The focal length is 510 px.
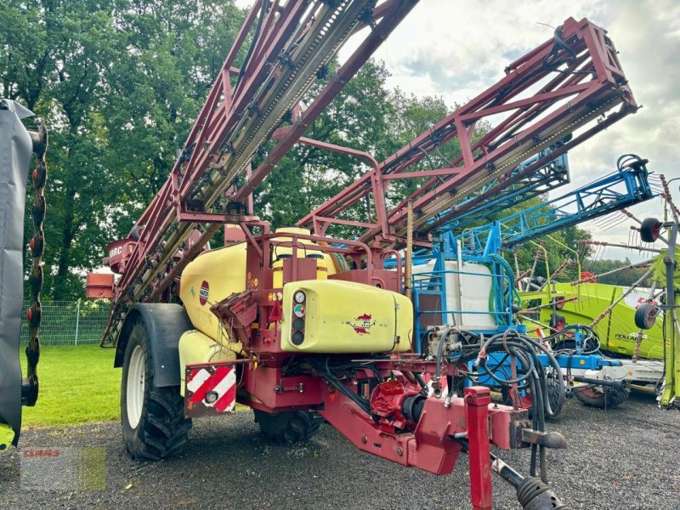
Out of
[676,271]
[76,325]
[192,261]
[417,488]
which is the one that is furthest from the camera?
[76,325]

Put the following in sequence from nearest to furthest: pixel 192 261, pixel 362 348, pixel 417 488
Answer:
pixel 362 348 < pixel 417 488 < pixel 192 261

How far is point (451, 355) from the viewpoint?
130 inches

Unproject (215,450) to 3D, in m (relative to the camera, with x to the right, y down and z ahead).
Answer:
(-1.31, 2.05, 5.38)

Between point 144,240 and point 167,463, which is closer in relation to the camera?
point 167,463

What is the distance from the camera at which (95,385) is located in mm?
9789

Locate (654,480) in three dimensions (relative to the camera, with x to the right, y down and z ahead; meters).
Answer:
(2.83, 2.03, 4.60)

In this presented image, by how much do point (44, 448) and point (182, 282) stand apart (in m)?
2.23

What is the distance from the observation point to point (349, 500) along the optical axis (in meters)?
4.04

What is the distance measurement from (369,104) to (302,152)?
11.0ft

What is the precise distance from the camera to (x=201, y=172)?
4.67 meters

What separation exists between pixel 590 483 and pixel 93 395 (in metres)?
7.63

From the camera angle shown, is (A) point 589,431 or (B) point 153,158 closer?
(A) point 589,431

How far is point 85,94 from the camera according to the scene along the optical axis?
2034 centimetres

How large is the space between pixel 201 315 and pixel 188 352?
0.47 m

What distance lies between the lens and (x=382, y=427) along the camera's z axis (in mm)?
3336

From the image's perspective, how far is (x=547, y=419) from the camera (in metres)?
7.49

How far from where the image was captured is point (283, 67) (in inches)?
140

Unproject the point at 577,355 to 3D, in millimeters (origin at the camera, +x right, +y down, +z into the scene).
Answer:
(3458, 1466, 7457)

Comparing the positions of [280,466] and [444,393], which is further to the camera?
[280,466]

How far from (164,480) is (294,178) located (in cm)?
1509

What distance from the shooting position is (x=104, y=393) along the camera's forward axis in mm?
8938

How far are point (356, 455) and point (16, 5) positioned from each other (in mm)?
19907
